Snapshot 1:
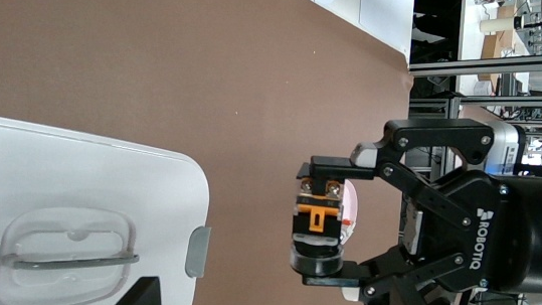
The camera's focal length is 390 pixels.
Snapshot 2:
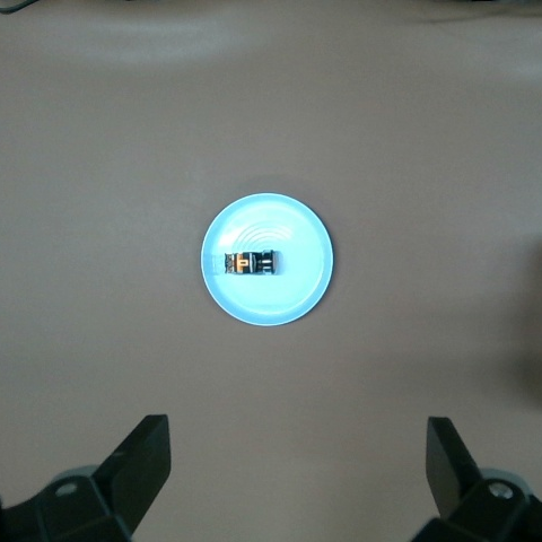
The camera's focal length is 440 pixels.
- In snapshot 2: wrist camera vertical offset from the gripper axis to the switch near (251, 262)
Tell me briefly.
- 42 mm up in the tool frame.
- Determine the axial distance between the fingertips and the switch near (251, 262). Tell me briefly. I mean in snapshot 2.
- 437 mm forward.
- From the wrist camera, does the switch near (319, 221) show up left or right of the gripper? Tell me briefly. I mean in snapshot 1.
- For the switch near (319, 221), it's right.
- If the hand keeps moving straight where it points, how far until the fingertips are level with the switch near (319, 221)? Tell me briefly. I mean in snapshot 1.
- About 51 mm.
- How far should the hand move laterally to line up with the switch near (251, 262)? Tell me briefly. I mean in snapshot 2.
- It's 91 mm to the left.
